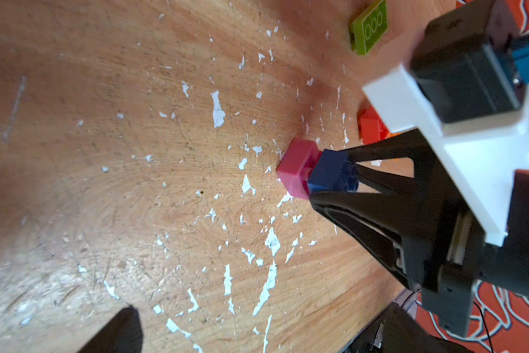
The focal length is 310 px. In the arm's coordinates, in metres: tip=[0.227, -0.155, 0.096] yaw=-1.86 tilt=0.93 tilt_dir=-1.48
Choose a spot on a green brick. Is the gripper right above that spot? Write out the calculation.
Green brick: pixel (369, 25)
Spot straight below the gripper: (129, 244)
Gap right in the image ≈ 0.240 m
Gap up in the image ≈ 0.126 m
Image right, in the arm's axes = (cos(yaw), sin(yaw)) = (cos(-1.86), sin(-1.86)) = (-0.285, -0.958)
Image up, in the arm's axes = (-sin(yaw), cos(yaw)) = (0.958, -0.285)
Move = gap right × image right + gap up × image up = 0.240 × (-0.285, -0.958) + 0.126 × (0.958, -0.285) = (0.052, -0.266) m
New position = tip + move = (0.227, -0.155) + (0.052, -0.266) = (0.279, -0.421) m
Length of the move = √(0.052² + (-0.266)²) = 0.271 m
Lined up (within 0.02 m)? 0.271 ≥ 0.02, so no
